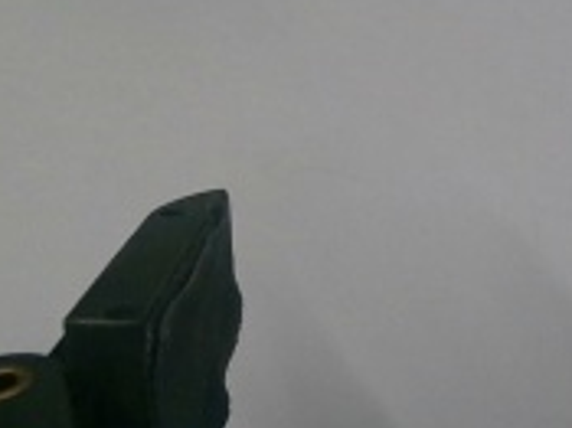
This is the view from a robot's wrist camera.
Q1. If I'm looking through this camera, how far away is the tabletop seen at <331, 1>?
A1. approx. 0.231 meters

Q2. which is deeper the spot at pixel <482, 298> or the spot at pixel <145, 334>
A2. the spot at pixel <482, 298>

Q3. Determine whether the spot at pixel <472, 93> is positioned farther from the camera than the spot at pixel <17, 334>. (Y/N)
A3. Y

Q4. Find the distance between the spot at pixel <433, 413> and the camera.
A4. approx. 0.145 meters

Q5. Between the spot at pixel <17, 334> and the tabletop seen at <331, 1>, what's the distance?
A5. approx. 0.140 meters

Q6. Which is at a greater distance from the camera, the spot at pixel <4, 406> or the spot at pixel <475, 227>?
A6. the spot at pixel <475, 227>

